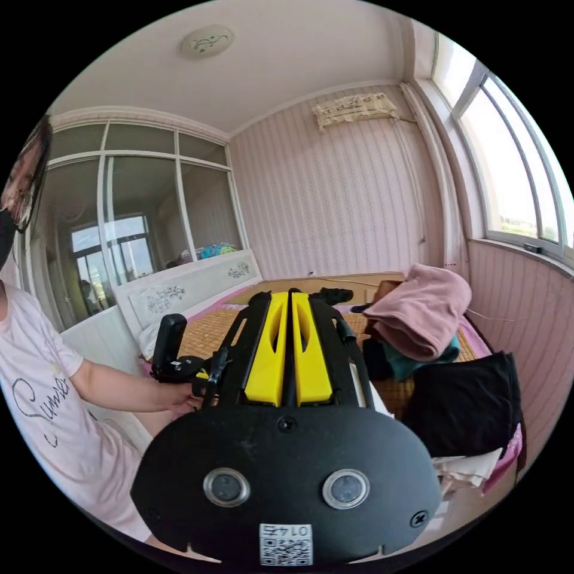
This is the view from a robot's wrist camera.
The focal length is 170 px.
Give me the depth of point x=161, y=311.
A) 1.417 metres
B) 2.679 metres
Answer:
A
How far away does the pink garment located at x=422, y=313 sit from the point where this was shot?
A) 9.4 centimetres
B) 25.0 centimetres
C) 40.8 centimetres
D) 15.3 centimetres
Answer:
C
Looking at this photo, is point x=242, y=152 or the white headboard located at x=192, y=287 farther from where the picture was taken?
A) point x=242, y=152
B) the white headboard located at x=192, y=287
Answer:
A
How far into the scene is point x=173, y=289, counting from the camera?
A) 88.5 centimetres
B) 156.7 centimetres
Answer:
B
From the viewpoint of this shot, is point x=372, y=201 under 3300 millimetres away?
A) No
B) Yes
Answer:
B
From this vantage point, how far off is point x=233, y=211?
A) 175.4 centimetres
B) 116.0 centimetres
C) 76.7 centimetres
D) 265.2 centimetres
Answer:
D
